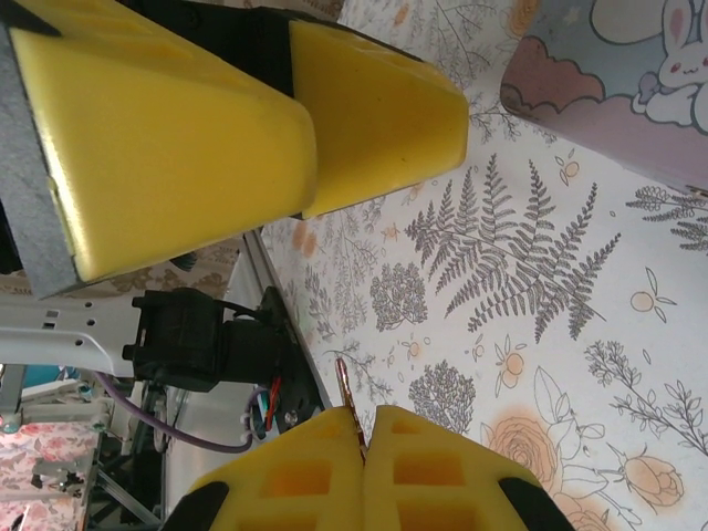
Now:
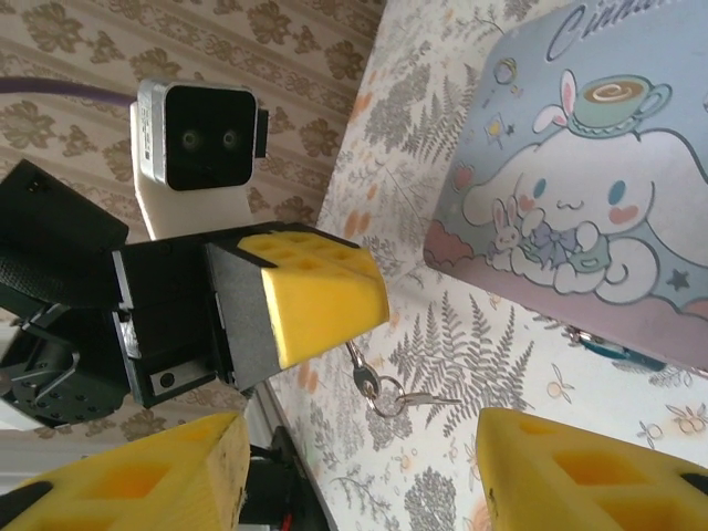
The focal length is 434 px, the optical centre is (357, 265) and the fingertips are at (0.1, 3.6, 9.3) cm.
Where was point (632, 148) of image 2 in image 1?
out of view
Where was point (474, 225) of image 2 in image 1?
[613, 42]
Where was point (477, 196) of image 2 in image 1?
out of view
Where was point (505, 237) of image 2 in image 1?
[686, 63]
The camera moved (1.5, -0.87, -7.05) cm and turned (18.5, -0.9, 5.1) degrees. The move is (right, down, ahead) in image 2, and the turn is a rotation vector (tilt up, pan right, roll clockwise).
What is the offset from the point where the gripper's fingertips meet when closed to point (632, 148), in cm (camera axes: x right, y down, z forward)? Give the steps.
Match in image 1: out of view, so can't triangulate
Estimated depth ≈ 14.0 cm
Right of the camera = (x − centre x) × depth / focal length = (632 − 357) × 14.0 / 434 = 8.9 cm
Down from the camera = (y − centre y) × depth / focal length = (148 − 265) × 14.0 / 434 = -3.8 cm
From the fingertips = (right, down, depth) − fingertips = (8.9, -3.8, 14.0) − (0.1, 3.6, 9.3) = (8.8, -7.4, 4.7) cm
Would the fingertips close on that exact spot? no
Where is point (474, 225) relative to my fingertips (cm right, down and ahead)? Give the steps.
Match in image 1: (613, 42)
Lens distortion: small
Corrected for the turn = (613, 42) rotated by (-18.5, 0.9, -5.1) degrees = (581, 178)
Shift in x = 581 − 474 = 107 px
Pixels from centre = 581 − 357 = 224 px
Depth = (focal length × move right − pixels from centre × move ahead) / shift = (434 × 1.5 − 224 × (-7.05)) / 107 = (651 − (-1579.2)) / 107 = 2230.2 / 107 = 20.8 cm
Right of the camera = (x − centre x) × depth / focal length = (474 − 357) × 20.8 / 434 = 5.6 cm
Down from the camera = (y − centre y) × depth / focal length = (225 − 265) × 20.8 / 434 = -1.9 cm
From the fingertips = (right, down, depth) − fingertips = (5.6, -1.9, 20.8) − (0.1, 3.6, 9.3) = (5.5, -5.5, 11.5) cm
Would the fingertips close on that exact spot? no
